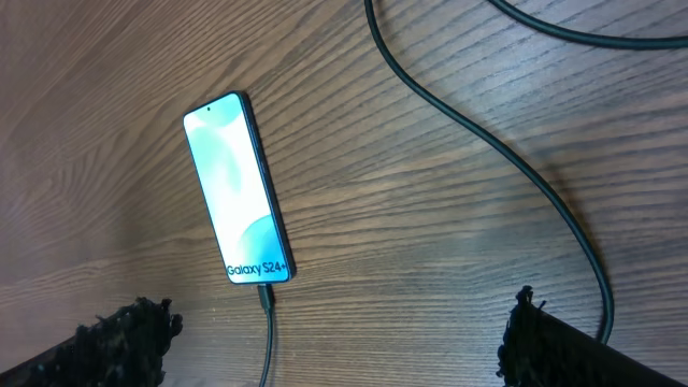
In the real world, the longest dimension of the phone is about 15.6 cm.
